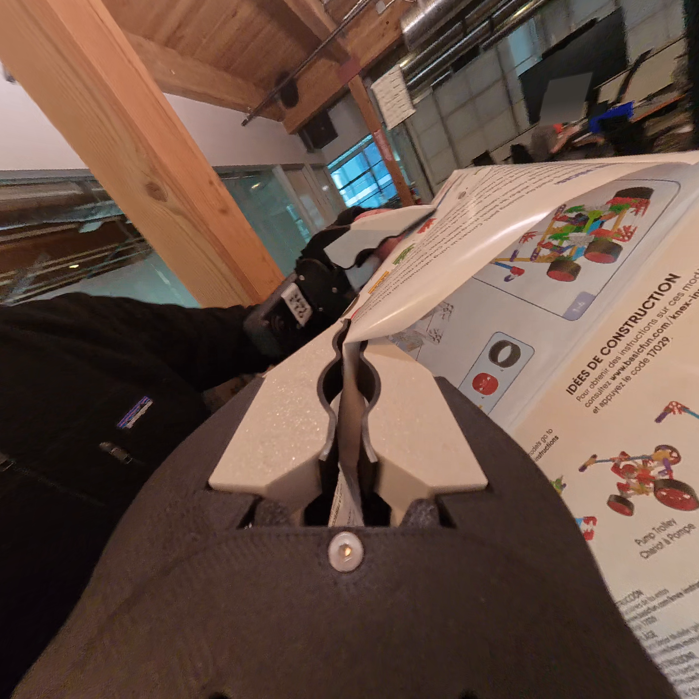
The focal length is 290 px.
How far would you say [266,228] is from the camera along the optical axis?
368.8 centimetres

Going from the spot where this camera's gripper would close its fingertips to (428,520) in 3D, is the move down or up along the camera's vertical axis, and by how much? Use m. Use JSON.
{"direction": "down", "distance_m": 0.048}

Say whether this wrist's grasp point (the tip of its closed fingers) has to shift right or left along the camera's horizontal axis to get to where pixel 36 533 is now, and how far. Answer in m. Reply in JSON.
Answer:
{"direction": "left", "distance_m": 0.249}

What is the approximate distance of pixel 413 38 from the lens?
3.43m

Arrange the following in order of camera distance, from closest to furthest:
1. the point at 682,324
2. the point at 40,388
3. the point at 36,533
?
the point at 682,324, the point at 36,533, the point at 40,388

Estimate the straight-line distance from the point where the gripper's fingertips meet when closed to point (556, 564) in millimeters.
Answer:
119

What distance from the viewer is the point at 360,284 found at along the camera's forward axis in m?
0.28

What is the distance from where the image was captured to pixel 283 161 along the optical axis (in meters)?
4.25

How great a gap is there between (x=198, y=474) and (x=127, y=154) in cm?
82.3

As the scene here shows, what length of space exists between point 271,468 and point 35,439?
1.083 ft

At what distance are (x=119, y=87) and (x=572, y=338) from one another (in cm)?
89.2

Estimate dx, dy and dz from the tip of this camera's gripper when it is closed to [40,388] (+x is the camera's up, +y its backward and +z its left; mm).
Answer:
(-53, -133, 302)

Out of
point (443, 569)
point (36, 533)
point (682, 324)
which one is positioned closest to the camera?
point (443, 569)

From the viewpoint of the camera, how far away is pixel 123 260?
154.06 inches

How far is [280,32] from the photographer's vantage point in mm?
3388

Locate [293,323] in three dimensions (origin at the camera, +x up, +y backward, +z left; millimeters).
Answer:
(25, -288, 55)

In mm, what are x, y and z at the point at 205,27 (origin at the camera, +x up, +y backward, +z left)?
(3036, -2761, 1352)

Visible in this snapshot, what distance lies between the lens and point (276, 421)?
0.08 meters

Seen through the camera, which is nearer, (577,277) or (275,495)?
(275,495)

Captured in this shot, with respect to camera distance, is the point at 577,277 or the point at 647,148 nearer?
the point at 577,277

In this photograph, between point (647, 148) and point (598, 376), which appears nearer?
point (598, 376)

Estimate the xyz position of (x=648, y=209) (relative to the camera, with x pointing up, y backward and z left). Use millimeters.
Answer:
(58, -122, -124)

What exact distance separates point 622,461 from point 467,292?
10.1 cm

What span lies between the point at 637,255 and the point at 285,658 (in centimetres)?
17.4

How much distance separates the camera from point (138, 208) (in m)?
0.68

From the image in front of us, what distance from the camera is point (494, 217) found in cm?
11.0

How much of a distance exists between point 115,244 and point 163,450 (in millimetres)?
4677
